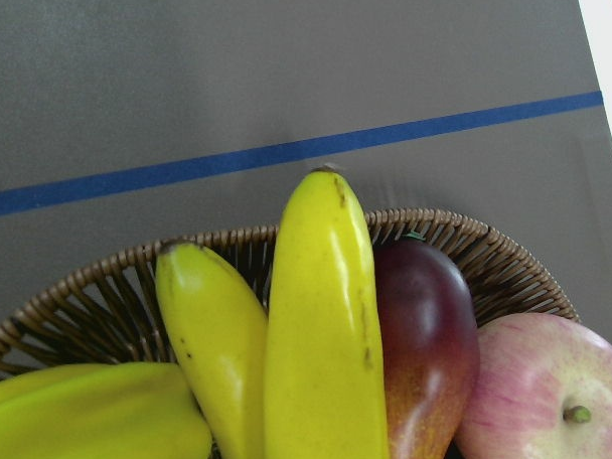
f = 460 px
Checking: how far is the dark red mango from my camera right now (inches)? Tell me briefly. Not visible? Then just say 'n/a'. 7.0 in, roughly.
Point to a wicker basket. Not visible? Then just say 'n/a'. [442, 231]
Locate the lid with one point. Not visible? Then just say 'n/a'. n/a
The point at [203, 192] is how far from the camera (inches)? Tell me briefly. 9.0 in.
How far off is the point at [460, 222] from whoever took this picture (inches)? Tell me briefly. The depth is 8.7 in.
